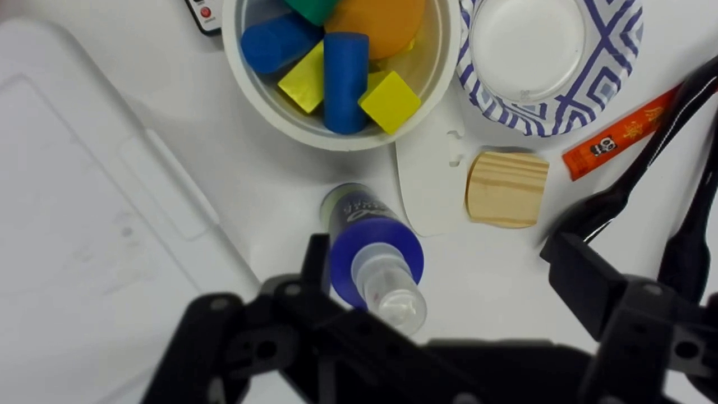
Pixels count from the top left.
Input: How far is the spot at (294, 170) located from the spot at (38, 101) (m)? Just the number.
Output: 0.173
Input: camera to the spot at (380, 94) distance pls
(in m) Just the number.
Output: 0.254
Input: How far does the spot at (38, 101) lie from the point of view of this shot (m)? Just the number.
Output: 0.193
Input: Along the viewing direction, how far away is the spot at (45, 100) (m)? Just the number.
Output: 0.194
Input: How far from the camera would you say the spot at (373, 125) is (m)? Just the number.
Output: 0.290
